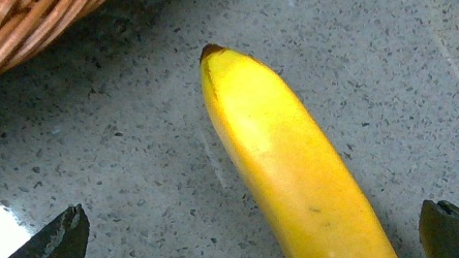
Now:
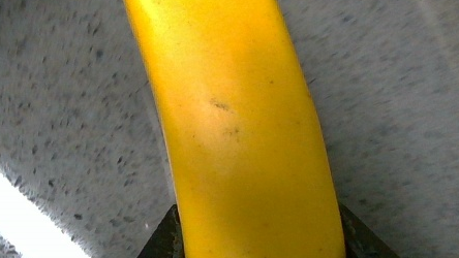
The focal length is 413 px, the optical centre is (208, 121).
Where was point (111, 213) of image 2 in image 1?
[238, 240]
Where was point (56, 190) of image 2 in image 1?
[196, 220]
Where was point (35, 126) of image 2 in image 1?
[179, 169]
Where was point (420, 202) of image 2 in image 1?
out of view
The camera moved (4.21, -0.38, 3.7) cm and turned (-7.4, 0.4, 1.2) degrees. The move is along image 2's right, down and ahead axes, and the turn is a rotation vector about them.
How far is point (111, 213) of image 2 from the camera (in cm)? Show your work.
In image 1: (238, 240)
Lens distortion: small
Without the rotation = (238, 240) rotated by (7.4, -0.4, -1.2) degrees = (236, 183)
Shift in x = 236 - 111 = 125 px
Pixels from centre = 236 - 208 = 28 px
Depth = (focal length * move right - pixels from centre * move ahead) / shift = (413 * 4.21 - 28 * 3.7) / 125 = (1738.73 - 103.6) / 125 = 1635.13 / 125 = 13.1 cm
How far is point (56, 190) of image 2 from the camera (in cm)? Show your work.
In image 1: (196, 220)
Lens distortion: small
Without the rotation = (196, 220) rotated by (7.4, -0.4, -1.2) degrees = (195, 165)
Shift in x = 195 - 56 = 139 px
Pixels from centre = 195 - 208 = -13 px
Depth = (focal length * move right - pixels from centre * move ahead) / shift = (413 * 4.21 - (-13) * 3.7) / 139 = (1738.73 - (-48.1)) / 139 = 1786.83 / 139 = 12.9 cm
